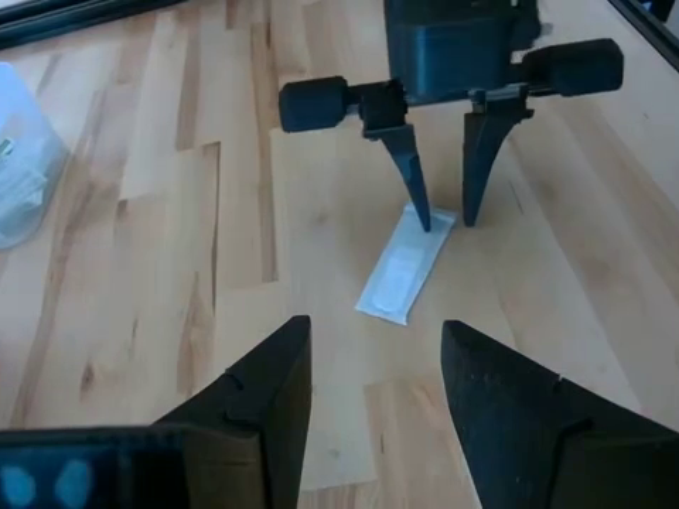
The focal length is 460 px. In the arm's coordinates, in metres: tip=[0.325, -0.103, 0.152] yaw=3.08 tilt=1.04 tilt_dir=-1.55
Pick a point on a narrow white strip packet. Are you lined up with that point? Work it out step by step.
Narrow white strip packet: pixel (406, 262)
Spot straight below the gripper: (403, 485)
Error right in the image ≈ 0.014 m
Error up in the image ≈ 0.128 m
Image right, in the arm's axes = (cos(yaw), sin(yaw)) = (cos(3.08), sin(3.08)) = (-0.998, 0.062)
Image up, in the arm's axes = (-sin(yaw), cos(yaw)) = (-0.062, -0.998)
Move = error right × image right + error up × image up = 0.014 × (-0.998, 0.062) + 0.128 × (-0.062, -0.998) = (-0.022, -0.127) m
Target = tip + move = (0.325, -0.103) + (-0.022, -0.127) = (0.303, -0.230) m
Length of the move = √((-0.022)² + (-0.127)²) = 0.129 m
Lined up (within 0.02 m)? 0.129 ≥ 0.02, so no
